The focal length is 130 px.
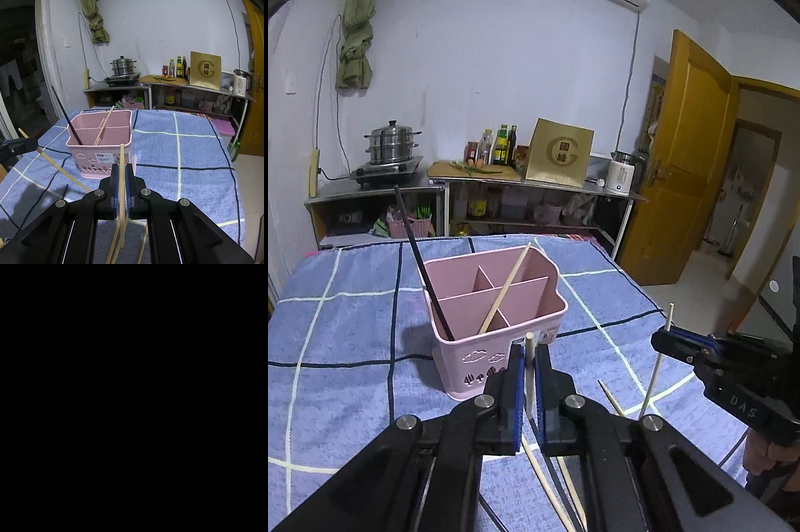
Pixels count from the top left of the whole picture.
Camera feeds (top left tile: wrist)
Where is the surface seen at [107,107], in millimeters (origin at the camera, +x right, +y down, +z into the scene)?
(-293, -298, 1453)

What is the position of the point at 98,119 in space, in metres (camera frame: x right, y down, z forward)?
(-0.086, -0.032, 0.311)

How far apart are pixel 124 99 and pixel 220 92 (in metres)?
0.960

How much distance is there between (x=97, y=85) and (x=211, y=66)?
1.228 metres

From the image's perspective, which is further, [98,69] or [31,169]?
[98,69]

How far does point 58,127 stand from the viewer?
0.554 metres

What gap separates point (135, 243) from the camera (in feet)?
0.520

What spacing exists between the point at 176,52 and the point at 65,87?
128.8cm

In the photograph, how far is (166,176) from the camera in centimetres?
28.3

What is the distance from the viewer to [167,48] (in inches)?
46.88

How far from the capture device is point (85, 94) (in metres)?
1.355

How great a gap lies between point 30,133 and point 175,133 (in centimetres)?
274.9

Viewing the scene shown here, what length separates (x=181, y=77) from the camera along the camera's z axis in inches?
50.00

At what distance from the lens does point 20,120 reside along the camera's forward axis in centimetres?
227.6

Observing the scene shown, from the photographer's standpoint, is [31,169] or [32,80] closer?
[31,169]

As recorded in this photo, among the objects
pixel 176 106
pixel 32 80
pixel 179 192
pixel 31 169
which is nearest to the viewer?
pixel 179 192

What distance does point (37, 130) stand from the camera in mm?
2030

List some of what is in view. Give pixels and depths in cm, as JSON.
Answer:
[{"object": "tabletop", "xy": [199, 154], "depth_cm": 32.9}]
